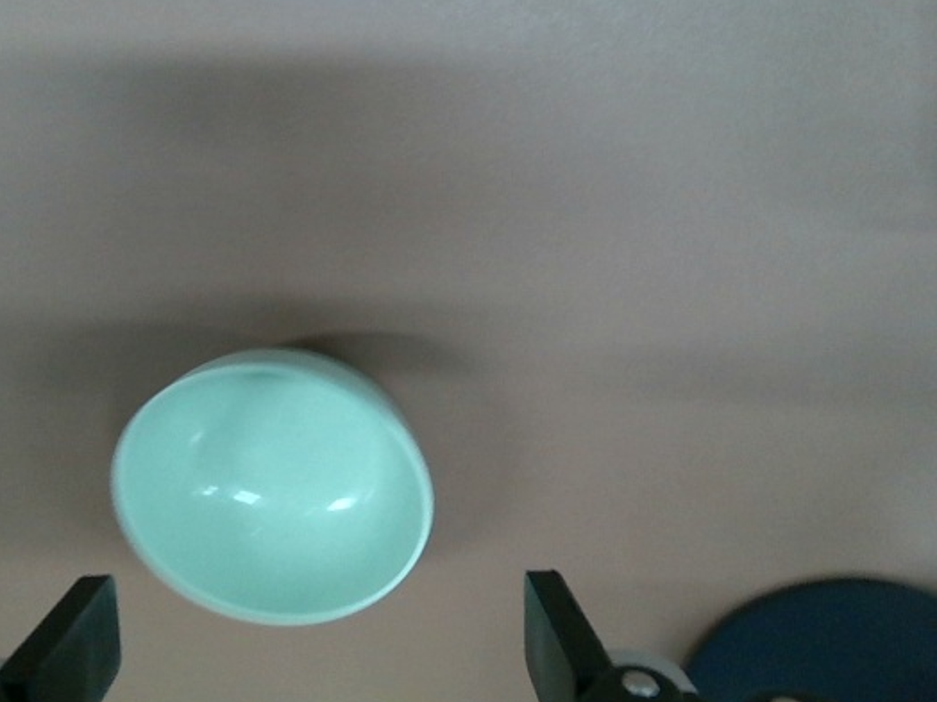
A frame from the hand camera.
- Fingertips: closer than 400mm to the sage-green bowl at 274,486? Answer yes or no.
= Yes.
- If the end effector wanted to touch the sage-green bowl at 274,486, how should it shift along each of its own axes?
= Left by 34mm / down by 38mm / forward by 175mm.
